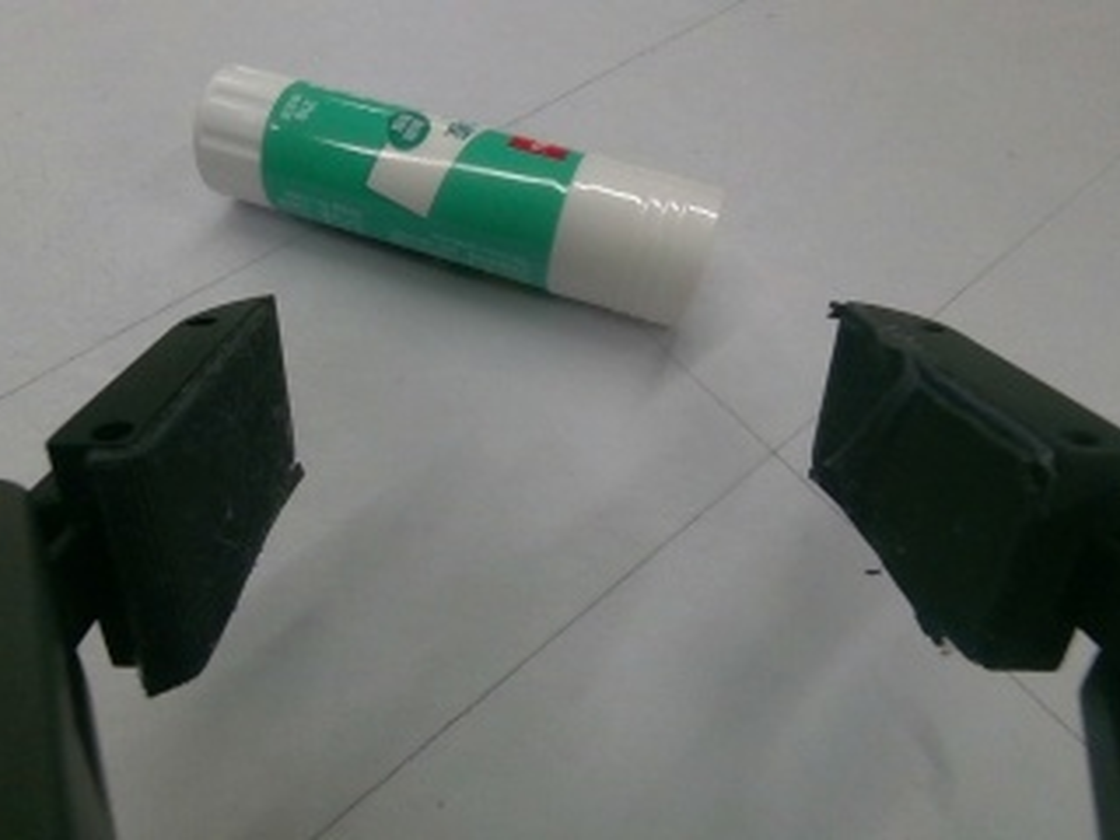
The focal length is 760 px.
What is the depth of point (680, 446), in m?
0.133
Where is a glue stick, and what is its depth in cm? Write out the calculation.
Pixel: (551, 218)
Edges: (198, 120), (701, 259)
Size in pixels = √((701 - 198)² + (259 - 120)²) = 522 px
Physical size ≈ 9.5 cm
Depth = focal length · physical size / size in pixels = 760 · 9.5 / 522 = 13.8 cm
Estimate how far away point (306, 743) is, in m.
0.108
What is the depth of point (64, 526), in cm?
7.4
